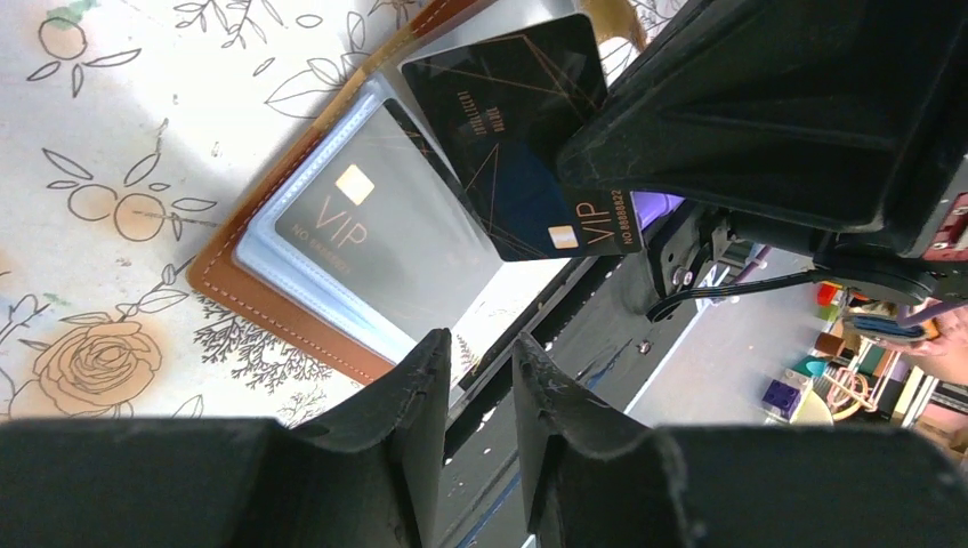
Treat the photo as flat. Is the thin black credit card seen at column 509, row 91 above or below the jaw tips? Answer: Above.
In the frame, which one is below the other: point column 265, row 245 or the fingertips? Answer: The fingertips.
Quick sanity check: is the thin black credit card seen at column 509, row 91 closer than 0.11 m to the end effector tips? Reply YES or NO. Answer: YES.
